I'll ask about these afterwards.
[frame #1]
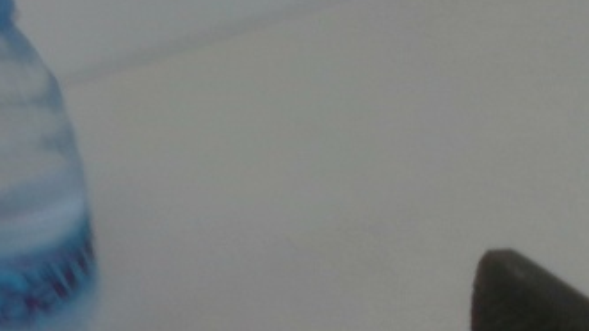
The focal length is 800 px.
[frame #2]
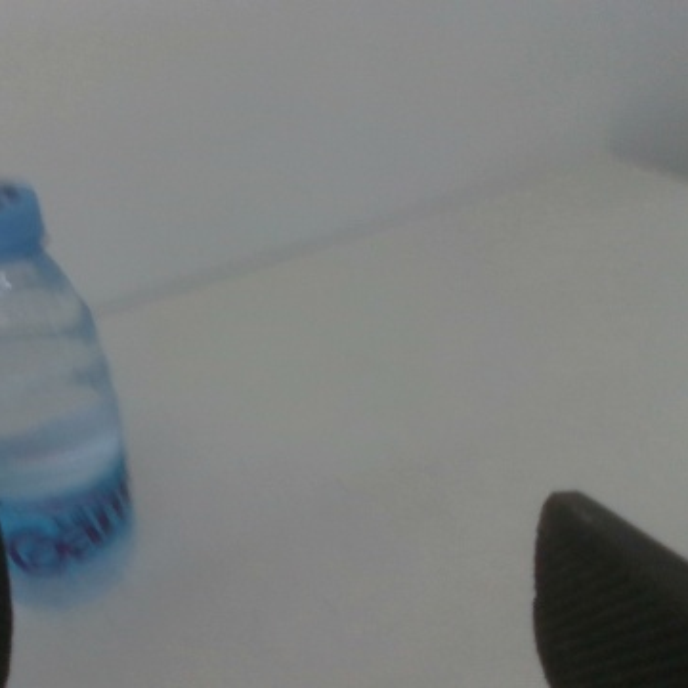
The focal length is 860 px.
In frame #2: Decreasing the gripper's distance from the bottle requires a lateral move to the left.
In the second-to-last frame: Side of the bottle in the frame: left.
